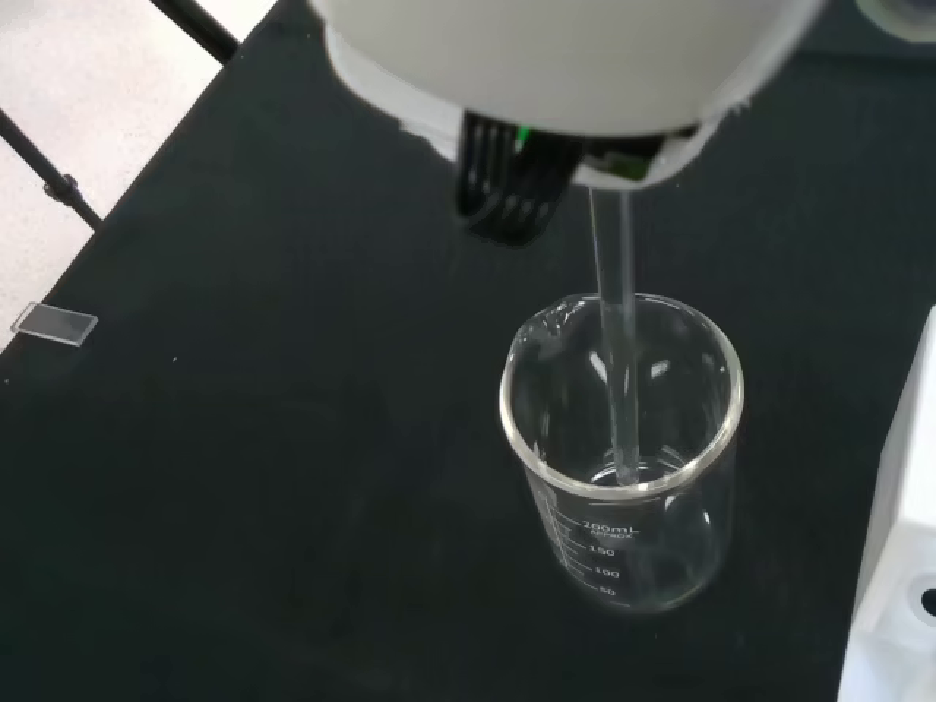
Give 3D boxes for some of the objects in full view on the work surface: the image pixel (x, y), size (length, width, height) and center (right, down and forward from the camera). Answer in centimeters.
1. clear glass beaker: [651, 544]; [6.6, 6.6, 10.0]; [5.2, 3.9, 28.9] cm

